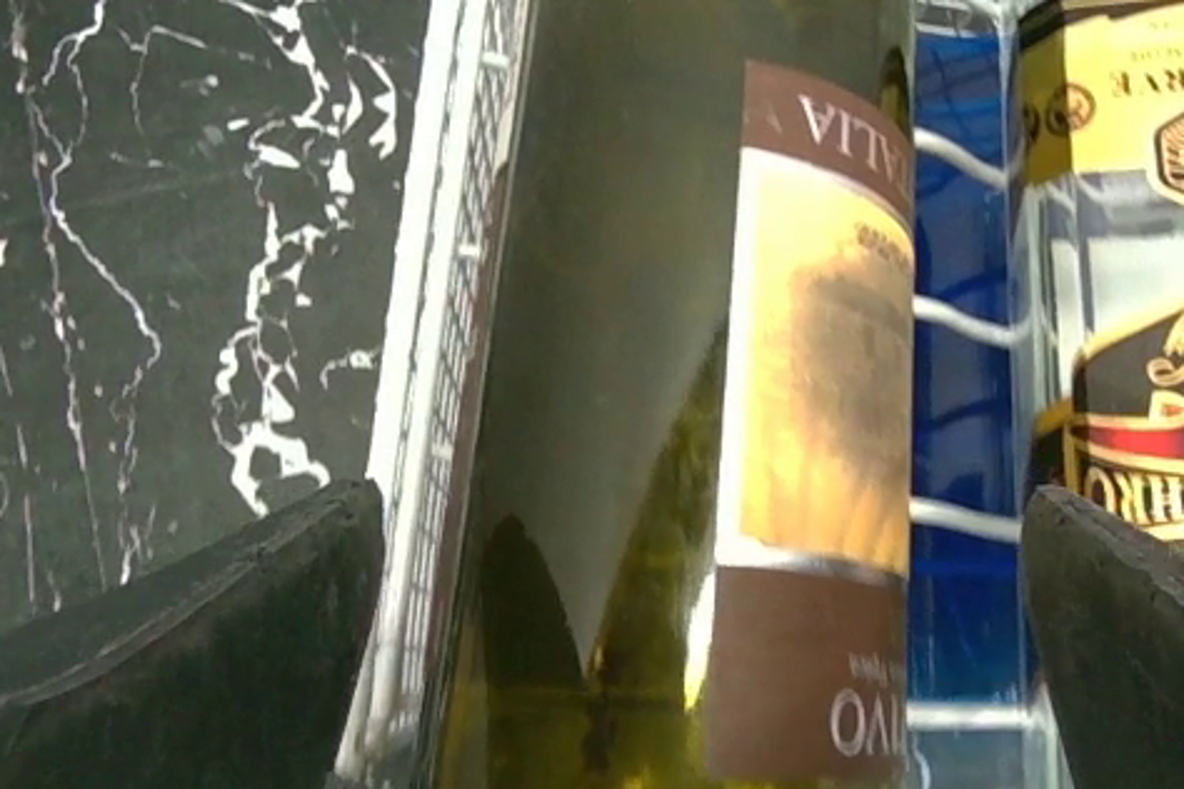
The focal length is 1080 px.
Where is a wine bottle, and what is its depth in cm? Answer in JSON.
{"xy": [665, 702], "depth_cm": 13.5}
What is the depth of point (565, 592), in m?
0.14
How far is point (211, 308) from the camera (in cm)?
31.7
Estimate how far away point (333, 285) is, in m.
0.32
